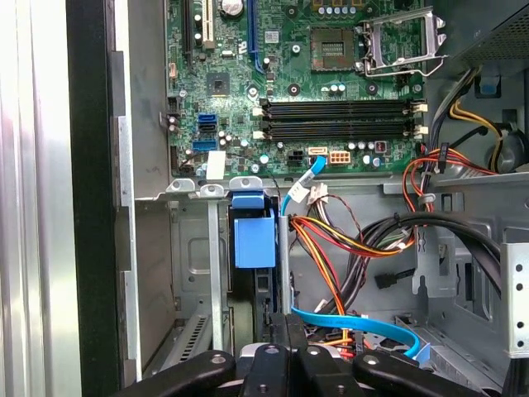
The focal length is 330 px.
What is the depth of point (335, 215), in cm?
32.6
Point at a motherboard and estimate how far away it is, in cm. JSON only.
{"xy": [270, 87], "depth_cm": 31.3}
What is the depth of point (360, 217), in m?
0.328
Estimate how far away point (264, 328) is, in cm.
17.8
